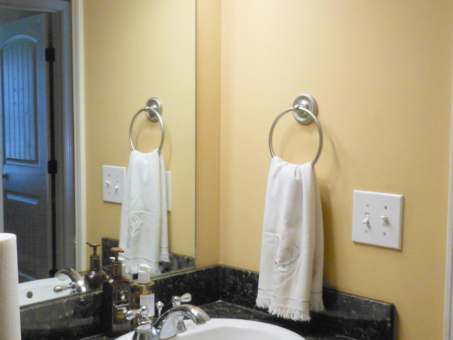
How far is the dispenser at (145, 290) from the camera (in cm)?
164.1
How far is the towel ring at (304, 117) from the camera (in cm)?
161.6
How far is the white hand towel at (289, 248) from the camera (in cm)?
163.6
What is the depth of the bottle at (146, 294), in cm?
164.1
